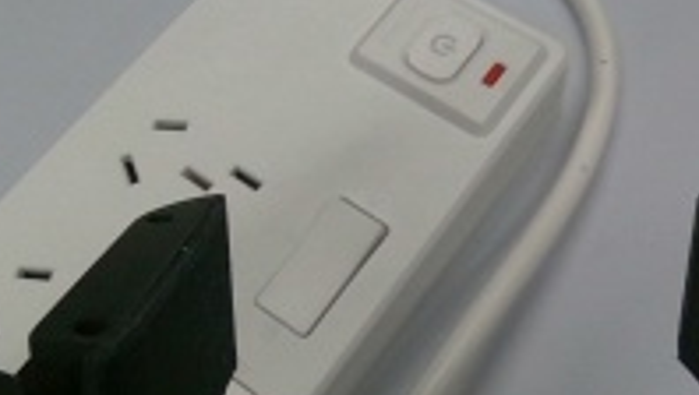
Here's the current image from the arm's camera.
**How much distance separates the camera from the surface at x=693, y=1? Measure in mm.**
Roughly 206 millimetres from the viewpoint.

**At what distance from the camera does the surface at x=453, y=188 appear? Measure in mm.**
Maybe 164 millimetres.

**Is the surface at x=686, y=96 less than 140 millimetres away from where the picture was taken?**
no

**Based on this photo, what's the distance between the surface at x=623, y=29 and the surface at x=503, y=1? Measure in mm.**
They're about 33 millimetres apart.

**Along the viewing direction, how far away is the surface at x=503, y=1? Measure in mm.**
I'd estimate 212 millimetres.

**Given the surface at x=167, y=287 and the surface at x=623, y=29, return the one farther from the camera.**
The surface at x=623, y=29 is further.

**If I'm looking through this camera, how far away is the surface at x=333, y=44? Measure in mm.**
Depth: 184 millimetres.

